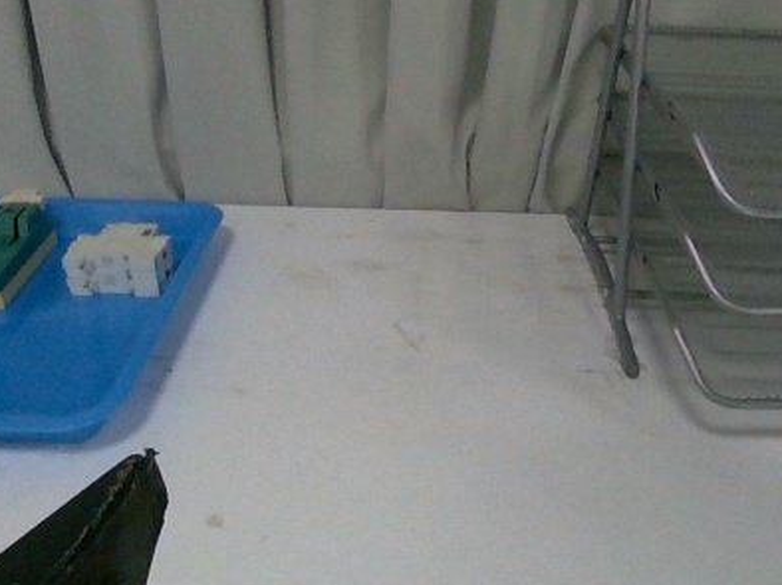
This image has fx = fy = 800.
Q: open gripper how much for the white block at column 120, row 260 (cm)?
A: 8.3 cm
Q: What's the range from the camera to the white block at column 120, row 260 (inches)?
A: 24.6 in
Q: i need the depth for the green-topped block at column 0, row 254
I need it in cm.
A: 63.9 cm
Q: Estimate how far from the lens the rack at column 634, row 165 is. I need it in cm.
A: 55.2 cm
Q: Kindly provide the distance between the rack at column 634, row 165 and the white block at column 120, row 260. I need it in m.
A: 0.396 m
